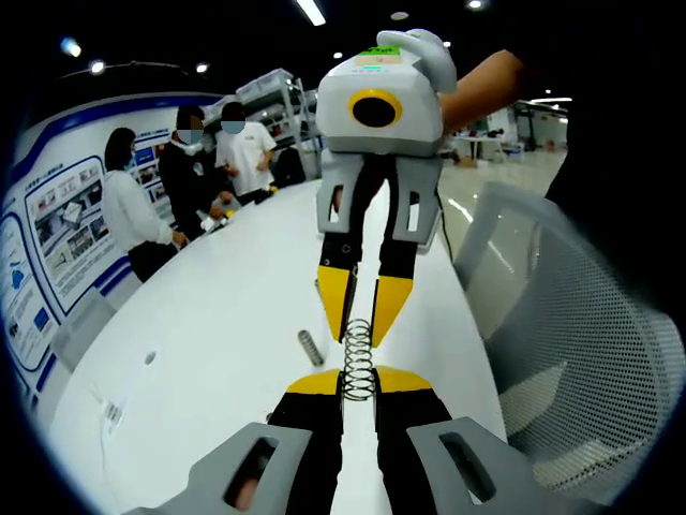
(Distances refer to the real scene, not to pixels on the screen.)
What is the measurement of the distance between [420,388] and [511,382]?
23.7 cm

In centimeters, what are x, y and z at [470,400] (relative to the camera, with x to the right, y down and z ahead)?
(12.4, 14.2, 17.9)

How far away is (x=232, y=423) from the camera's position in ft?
0.656

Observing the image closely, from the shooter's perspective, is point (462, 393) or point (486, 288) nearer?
point (462, 393)

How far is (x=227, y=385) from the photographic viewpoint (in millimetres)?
252

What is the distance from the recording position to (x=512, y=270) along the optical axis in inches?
10.63

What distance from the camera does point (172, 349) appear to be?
330 mm

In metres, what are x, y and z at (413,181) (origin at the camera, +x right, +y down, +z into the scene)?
(0.041, -0.052, 0.136)

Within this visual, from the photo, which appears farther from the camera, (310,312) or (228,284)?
(228,284)

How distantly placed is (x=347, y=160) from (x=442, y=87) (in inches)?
3.18

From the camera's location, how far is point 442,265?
39.0cm

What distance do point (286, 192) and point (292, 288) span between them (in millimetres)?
1233

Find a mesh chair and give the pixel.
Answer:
[579, 343]

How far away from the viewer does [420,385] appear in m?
0.081

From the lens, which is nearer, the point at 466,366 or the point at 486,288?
the point at 466,366

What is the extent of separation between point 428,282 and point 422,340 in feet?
0.397

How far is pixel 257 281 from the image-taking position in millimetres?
487

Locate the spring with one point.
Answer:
(359, 359)

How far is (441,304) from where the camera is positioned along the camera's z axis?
31.1 cm
